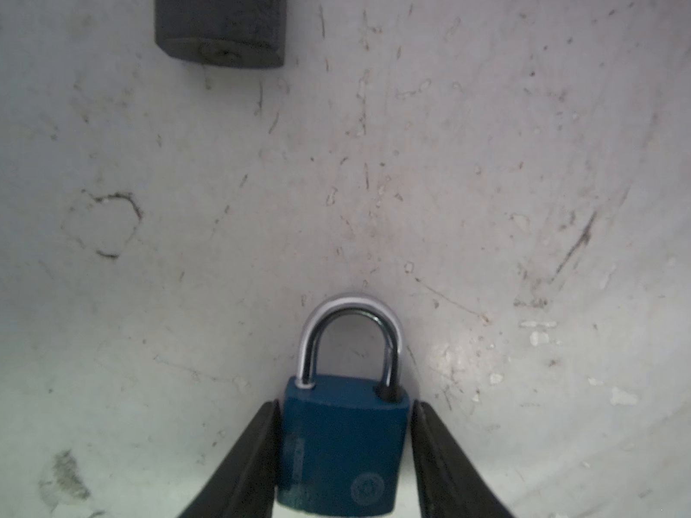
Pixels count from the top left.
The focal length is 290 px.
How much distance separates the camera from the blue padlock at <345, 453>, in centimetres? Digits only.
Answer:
8.4
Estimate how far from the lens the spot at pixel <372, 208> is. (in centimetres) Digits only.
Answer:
8.8
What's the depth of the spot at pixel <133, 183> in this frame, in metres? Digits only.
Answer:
0.088
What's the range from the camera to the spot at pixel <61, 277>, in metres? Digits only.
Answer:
0.093
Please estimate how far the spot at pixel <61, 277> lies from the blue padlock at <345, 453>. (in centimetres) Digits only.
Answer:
10.1
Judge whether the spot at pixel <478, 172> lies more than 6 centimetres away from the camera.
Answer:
yes
